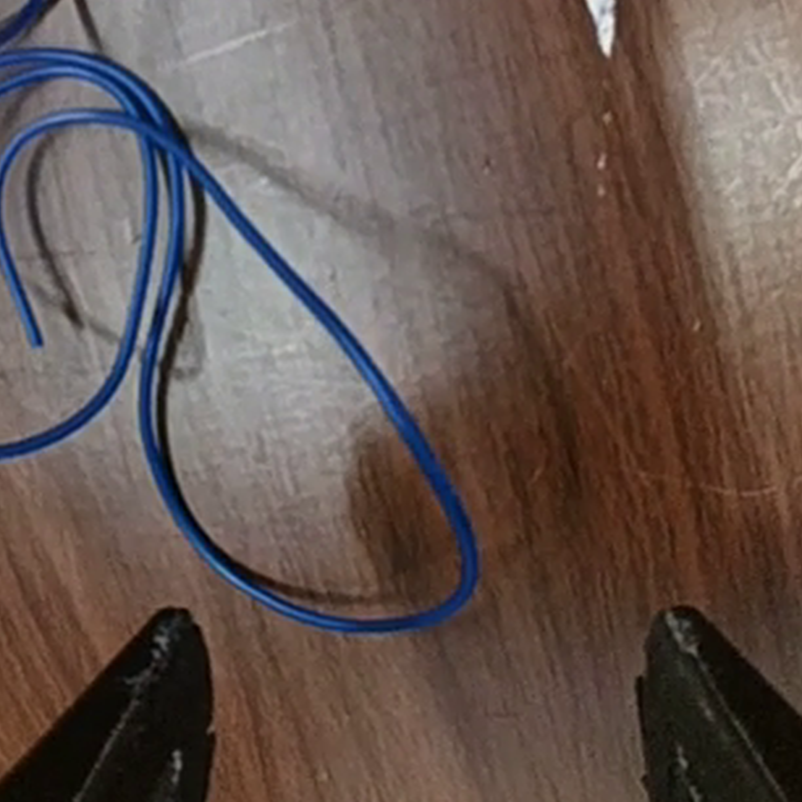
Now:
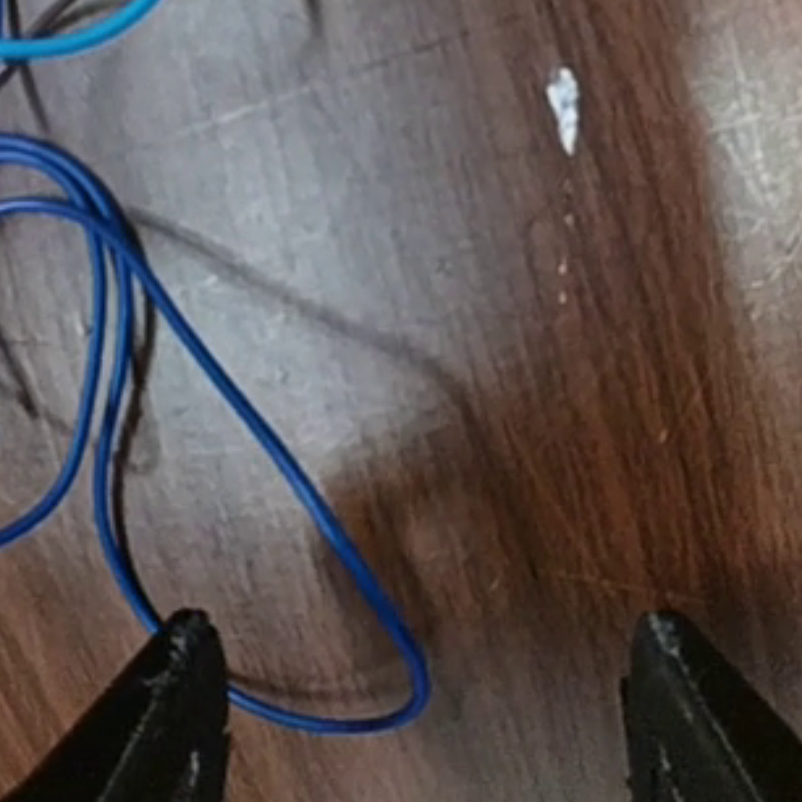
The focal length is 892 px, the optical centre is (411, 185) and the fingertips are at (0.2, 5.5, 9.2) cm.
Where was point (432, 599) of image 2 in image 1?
[473, 493]
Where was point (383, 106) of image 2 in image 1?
[432, 13]
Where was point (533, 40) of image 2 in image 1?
out of view
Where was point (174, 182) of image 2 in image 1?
[227, 89]
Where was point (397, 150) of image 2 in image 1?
[445, 54]
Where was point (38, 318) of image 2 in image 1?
[85, 227]
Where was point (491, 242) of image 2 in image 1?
[534, 140]
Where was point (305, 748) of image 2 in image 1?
[343, 654]
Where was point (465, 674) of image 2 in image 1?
[503, 571]
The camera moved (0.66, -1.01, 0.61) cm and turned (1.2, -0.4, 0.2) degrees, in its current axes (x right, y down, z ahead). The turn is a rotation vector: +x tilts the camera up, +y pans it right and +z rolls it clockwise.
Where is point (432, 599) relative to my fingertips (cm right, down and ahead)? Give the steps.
Match in image 1: (473, 493)
Lens distortion: too large to triangulate
Depth by eye ≈ 10.7 cm
Right of the camera ≈ 0.3 cm
Down from the camera ≈ 5.4 cm
From the fingertips = (right, down, depth) - fingertips = (0.3, 5.4, 10.7) - (0.2, 5.5, 9.2) = (0.1, -0.1, 1.5) cm
Between the fingers? maybe
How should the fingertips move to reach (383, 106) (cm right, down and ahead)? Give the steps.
Match in image 1: (432, 13)
Lens distortion: small
Without the rotation = (432, 13) rotated by (-1.2, 0.4, -0.2) degrees = (438, 32)
Shift in y = 32 - 106 = -74 px
Pixels from centre = 32 - 185 = -153 px
Depth = (focal length * move down - pixels from centre * move ahead) / shift = (892 * (-1.01) - (-153) * 0.61) / (-74) = (-900.92 - (-93.33)) / (-74) = -807.59 / (-74) = 10.9 cm
Right of the camera = (x - centre x) * depth / focal length = (383 - 411) * 10.9 / 892 = -0.3 cm
Down from the camera = (y - centre y) * depth / focal length = (106 - 185) * 10.9 / 892 = -1.0 cm
From the fingertips = (right, down, depth) - fingertips = (-0.3, -1.0, 10.9) - (0.2, 5.5, 9.2) = (-0.5, -6.5, 1.7) cm
Between the fingers? no
